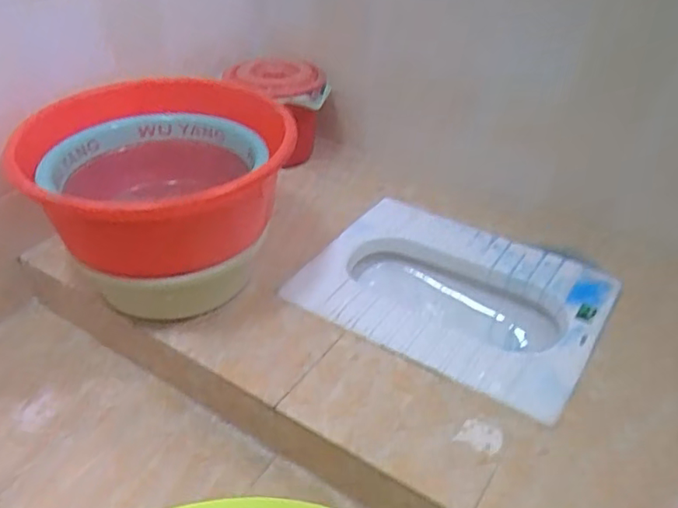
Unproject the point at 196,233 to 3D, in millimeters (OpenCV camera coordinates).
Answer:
(-198, -29, 820)

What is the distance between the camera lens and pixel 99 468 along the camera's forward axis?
2.872ft

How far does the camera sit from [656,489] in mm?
737

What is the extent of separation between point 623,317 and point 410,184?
1.656 ft

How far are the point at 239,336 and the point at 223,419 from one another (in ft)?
0.433

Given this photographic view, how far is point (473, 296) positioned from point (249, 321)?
42.0 centimetres

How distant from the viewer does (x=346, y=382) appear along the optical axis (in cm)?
88.1

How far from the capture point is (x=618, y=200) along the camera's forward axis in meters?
1.122

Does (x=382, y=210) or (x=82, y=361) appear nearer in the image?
(x=82, y=361)

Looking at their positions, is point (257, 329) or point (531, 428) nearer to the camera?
point (531, 428)

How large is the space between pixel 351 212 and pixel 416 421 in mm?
585

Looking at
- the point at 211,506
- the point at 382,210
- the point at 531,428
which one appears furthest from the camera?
the point at 382,210

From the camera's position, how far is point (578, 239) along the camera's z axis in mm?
1154

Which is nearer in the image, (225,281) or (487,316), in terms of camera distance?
(225,281)

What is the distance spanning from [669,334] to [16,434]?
1045 mm

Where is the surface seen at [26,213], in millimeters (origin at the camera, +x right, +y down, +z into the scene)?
(-552, -71, 1037)

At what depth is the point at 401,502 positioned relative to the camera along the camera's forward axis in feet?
2.523

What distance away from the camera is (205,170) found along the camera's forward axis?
3.392 ft

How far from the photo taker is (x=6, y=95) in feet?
2.945

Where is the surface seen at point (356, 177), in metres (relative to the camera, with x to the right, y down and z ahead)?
(0.039, -0.174, 1.354)

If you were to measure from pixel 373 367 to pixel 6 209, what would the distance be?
2.223 feet

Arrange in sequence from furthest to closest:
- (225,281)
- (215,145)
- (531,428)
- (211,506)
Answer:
(215,145) > (225,281) > (531,428) > (211,506)

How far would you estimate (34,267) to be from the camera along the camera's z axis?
3.549 ft
